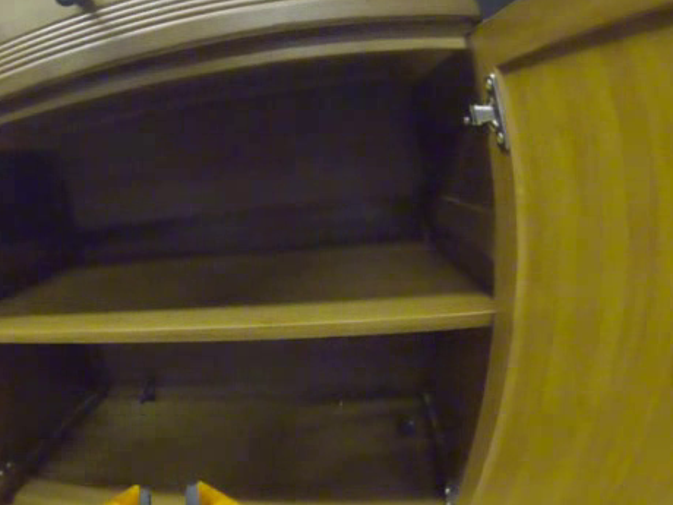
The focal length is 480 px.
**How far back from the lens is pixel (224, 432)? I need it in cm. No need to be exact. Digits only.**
60

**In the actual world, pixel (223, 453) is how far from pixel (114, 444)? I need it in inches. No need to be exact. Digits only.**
6

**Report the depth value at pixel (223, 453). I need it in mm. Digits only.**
556

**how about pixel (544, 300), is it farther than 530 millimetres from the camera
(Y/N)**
N.

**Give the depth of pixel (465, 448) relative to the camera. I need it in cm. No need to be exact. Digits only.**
41

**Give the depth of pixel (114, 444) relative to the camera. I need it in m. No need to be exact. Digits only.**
0.55

